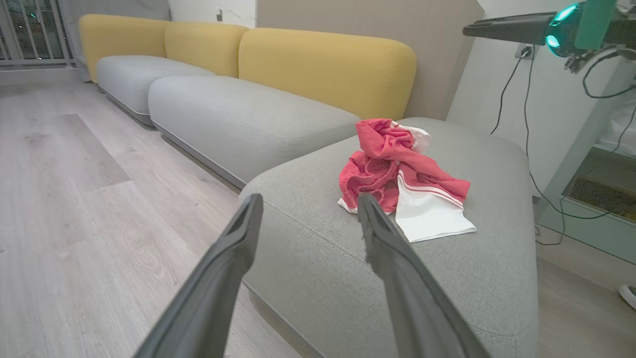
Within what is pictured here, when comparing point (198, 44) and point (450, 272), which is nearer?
point (450, 272)

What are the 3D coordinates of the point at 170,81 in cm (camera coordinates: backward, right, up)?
(-126.6, -76.9, 46.8)

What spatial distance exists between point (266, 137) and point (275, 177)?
0.320m

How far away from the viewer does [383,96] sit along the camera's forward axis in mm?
1106

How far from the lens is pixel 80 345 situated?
0.482m

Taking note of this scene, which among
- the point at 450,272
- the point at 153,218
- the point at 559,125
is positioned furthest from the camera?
the point at 559,125

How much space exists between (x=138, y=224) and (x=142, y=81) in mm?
978

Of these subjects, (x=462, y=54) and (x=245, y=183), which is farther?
(x=462, y=54)

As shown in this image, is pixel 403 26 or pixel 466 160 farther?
pixel 403 26

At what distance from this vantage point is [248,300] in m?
0.630

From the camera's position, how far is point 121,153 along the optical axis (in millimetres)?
1223

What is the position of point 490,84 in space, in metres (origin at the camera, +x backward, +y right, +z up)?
(-1.208, 0.883, 0.439)

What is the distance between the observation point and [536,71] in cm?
107.6

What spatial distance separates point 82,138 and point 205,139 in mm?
881

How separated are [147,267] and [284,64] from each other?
1.200 meters

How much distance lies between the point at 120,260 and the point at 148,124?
3.691ft

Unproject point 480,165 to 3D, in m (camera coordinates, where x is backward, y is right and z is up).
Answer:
(-0.679, 0.465, 0.014)

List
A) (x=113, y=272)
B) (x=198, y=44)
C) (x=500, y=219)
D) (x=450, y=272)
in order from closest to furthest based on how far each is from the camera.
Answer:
(x=450, y=272) < (x=500, y=219) < (x=113, y=272) < (x=198, y=44)

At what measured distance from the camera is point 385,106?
1.132 m

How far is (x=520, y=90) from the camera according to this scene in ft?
3.713

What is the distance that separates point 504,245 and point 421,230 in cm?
14.8

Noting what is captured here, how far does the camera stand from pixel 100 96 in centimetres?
205.7

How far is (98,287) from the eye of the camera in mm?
601
